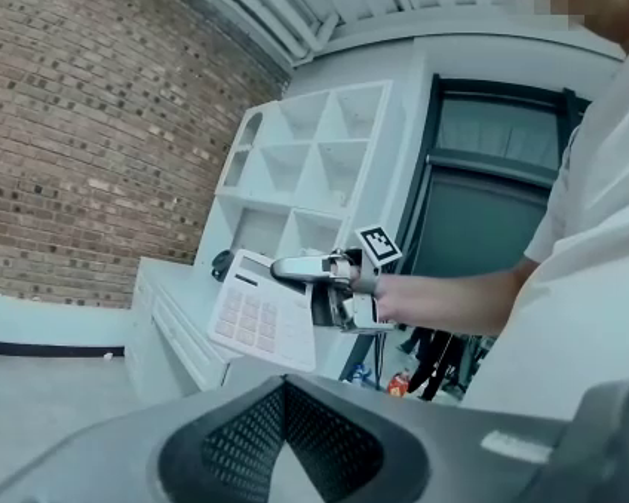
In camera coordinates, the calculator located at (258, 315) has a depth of 23.8cm.
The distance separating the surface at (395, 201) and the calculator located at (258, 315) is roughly 109.4cm.
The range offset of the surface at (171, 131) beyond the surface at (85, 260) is 25.6cm.
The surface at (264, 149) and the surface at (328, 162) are 41.2cm apart.
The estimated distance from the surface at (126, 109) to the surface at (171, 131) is 30.4cm.
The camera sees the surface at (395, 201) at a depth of 116.0cm.
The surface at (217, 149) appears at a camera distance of 144.6cm.
